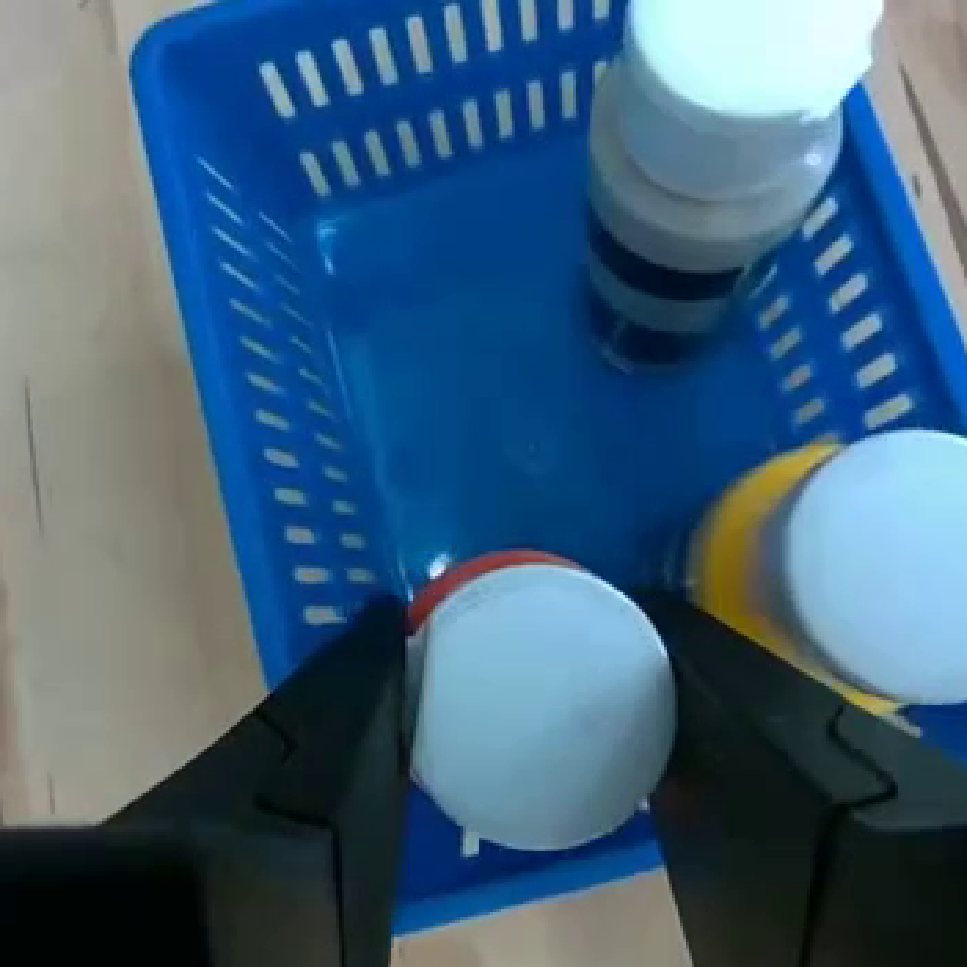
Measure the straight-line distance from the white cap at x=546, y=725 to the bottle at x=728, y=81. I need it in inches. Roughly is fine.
3 inches.
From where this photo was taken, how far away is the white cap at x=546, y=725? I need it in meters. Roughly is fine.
0.09 meters.
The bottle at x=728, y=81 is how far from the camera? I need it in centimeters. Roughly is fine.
9 centimeters.
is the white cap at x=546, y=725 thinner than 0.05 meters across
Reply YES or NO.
YES.
